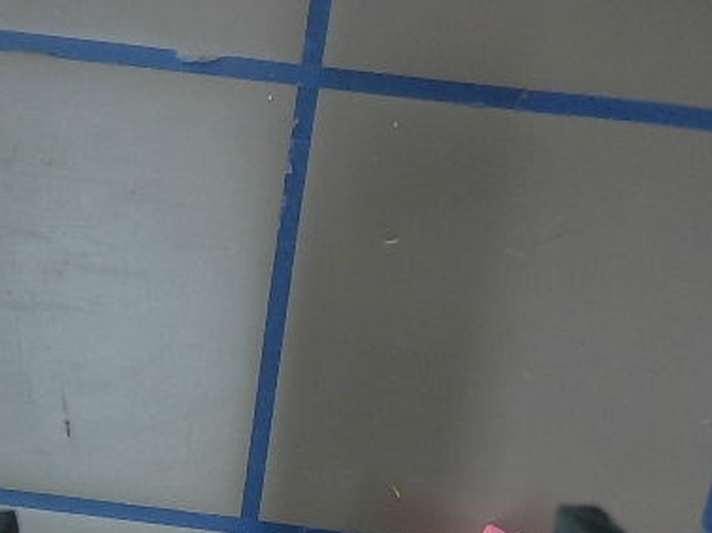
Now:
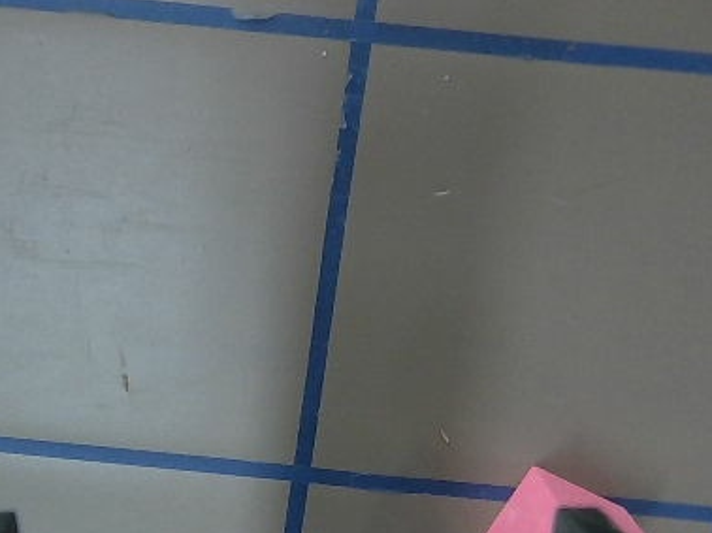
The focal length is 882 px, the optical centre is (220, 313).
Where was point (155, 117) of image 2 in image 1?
[98, 159]
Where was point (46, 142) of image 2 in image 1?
out of view
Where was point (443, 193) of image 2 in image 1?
[393, 241]
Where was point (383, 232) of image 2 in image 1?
[331, 280]
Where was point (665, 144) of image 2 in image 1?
[623, 195]
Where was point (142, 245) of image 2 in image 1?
[85, 289]
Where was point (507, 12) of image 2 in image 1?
[458, 58]
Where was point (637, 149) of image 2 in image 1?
[594, 200]
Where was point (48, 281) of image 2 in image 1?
out of view
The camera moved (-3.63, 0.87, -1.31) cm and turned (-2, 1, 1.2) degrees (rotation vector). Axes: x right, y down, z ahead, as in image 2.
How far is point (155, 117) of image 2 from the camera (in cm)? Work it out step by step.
Same point in image 1: (98, 159)
Lens distortion: small
Corrected for the turn = (98, 159) rotated by (2, -1, -1.2) degrees = (78, 129)
Shift in x = 78 - 155 = -77 px
Pixels from centre = 78 - 220 = -142 px
Depth = (focal length * move right - pixels from centre * move ahead) / shift = (882 * (-3.63) - (-142) * (-1.31)) / (-77) = (-3201.66 - 186.02) / (-77) = -3387.68 / (-77) = 44.0 cm
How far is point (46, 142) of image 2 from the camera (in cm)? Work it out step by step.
Same point in image 1: out of view, so can't triangulate
Depth by eye ~ 44.4 cm
